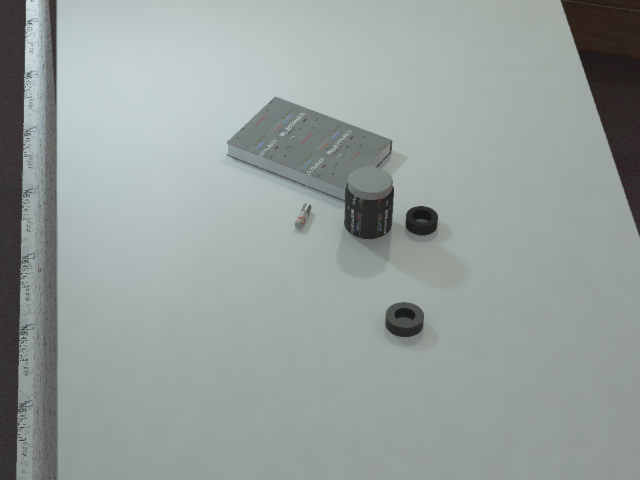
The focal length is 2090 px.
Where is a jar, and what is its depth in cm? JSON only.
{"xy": [369, 203], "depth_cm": 326.5}
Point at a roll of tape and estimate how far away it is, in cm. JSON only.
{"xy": [421, 226], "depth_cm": 331.7}
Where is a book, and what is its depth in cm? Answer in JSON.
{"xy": [307, 146], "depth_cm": 345.6}
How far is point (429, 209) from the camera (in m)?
3.35
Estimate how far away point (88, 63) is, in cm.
366.6
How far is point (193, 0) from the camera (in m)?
3.83
